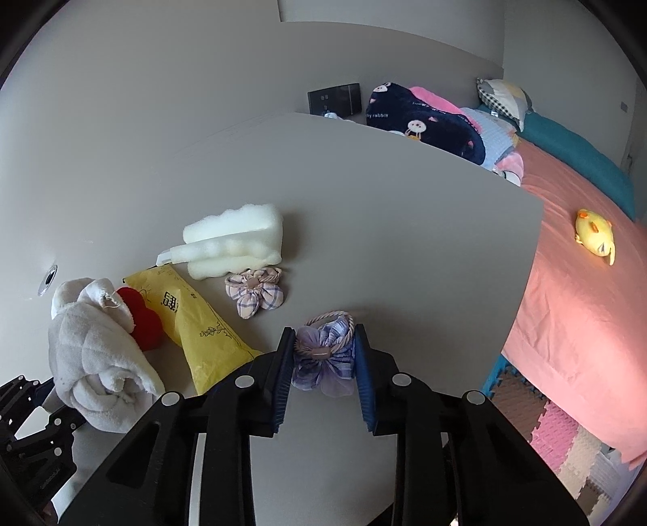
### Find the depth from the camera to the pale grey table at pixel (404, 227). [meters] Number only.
0.194

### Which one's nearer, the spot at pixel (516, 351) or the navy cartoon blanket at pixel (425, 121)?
navy cartoon blanket at pixel (425, 121)

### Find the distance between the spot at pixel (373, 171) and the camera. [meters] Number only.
0.254

